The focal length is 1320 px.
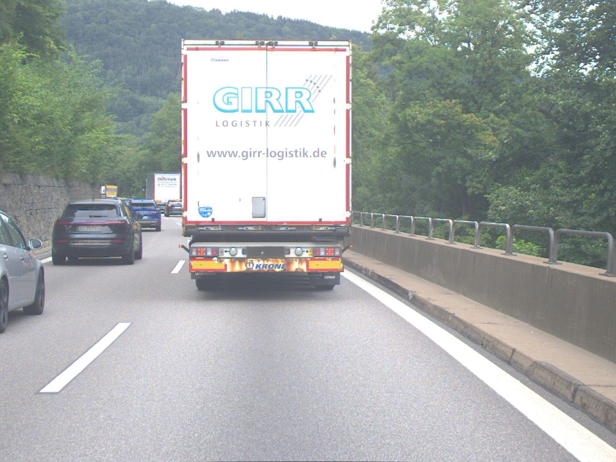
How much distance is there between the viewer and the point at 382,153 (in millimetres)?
69980

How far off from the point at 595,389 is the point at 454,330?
19.6 feet

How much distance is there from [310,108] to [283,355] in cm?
673

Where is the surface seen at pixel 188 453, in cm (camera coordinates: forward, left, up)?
(804, 73, -135)

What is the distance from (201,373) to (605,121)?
24445 mm

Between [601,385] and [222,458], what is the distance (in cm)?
351

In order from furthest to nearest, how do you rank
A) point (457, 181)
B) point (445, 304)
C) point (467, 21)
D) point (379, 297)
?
point (457, 181) > point (467, 21) > point (379, 297) > point (445, 304)

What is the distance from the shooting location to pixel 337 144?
1918 centimetres

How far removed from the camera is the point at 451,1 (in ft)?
193

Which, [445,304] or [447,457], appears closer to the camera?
[447,457]

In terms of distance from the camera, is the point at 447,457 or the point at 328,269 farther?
the point at 328,269

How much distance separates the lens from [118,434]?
8636 millimetres

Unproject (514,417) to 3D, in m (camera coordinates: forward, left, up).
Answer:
(9.48, -1.48, -1.33)

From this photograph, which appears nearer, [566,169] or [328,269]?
[328,269]

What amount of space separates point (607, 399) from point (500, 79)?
4725 centimetres

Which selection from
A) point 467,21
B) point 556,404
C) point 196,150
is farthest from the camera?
point 467,21

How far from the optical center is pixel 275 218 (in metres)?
19.2

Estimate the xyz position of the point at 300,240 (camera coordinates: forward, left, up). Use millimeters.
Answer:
(22844, 139, -160)

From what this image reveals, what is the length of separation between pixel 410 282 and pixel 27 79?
1641 cm

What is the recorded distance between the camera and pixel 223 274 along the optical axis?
63.1 feet

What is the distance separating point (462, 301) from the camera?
1866cm

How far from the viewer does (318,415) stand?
9.58 metres

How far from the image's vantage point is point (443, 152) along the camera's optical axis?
54519mm
